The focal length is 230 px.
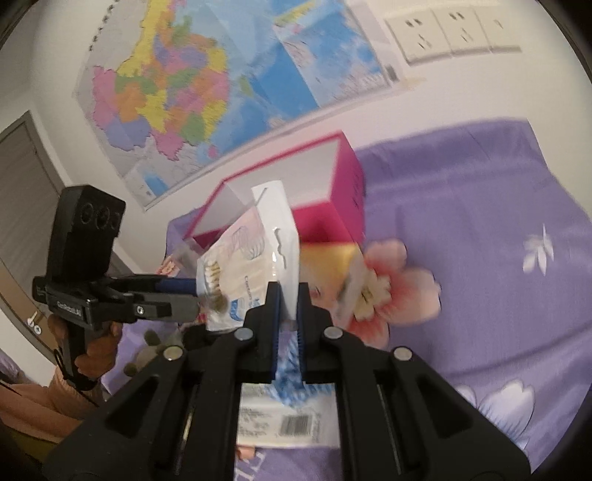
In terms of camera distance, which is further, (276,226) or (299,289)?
(276,226)

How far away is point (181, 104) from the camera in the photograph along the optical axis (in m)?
0.43

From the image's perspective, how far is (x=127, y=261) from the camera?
1.29 metres

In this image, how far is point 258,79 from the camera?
0.35 meters

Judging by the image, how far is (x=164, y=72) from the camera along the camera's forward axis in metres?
0.38

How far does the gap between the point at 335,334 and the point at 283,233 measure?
72 millimetres

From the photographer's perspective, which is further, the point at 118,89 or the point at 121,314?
the point at 118,89

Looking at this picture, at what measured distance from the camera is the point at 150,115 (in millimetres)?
474

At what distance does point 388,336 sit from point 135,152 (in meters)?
0.80

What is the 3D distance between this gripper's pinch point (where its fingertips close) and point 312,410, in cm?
10.0

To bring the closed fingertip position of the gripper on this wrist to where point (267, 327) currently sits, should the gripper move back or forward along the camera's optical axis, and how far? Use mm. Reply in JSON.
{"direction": "back", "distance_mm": 42}

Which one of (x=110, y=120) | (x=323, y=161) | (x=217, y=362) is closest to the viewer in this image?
(x=217, y=362)

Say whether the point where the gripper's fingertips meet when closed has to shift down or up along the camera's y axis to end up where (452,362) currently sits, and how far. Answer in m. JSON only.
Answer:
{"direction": "down", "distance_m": 0.067}

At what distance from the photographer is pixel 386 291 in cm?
21.5

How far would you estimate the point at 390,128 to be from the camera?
0.34 metres

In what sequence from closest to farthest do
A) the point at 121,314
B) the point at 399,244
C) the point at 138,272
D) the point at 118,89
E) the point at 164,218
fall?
1. the point at 121,314
2. the point at 399,244
3. the point at 118,89
4. the point at 164,218
5. the point at 138,272

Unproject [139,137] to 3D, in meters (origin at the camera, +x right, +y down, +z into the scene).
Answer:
(-0.445, -0.285, 0.540)

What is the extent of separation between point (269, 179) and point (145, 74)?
0.44 m

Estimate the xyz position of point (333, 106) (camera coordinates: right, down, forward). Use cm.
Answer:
(8.0, -22.0, 34.8)

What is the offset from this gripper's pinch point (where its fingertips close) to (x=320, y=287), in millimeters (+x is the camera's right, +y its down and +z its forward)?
(28, 13, 69)

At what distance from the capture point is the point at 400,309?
0.19 m

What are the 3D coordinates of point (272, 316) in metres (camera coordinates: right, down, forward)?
(-0.007, 0.036, 0.094)

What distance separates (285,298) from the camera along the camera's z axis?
0.12m

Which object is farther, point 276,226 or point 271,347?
point 276,226

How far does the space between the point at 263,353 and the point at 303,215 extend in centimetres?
18.7

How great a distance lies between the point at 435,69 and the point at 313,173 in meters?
0.30

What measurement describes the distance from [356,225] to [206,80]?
408 mm
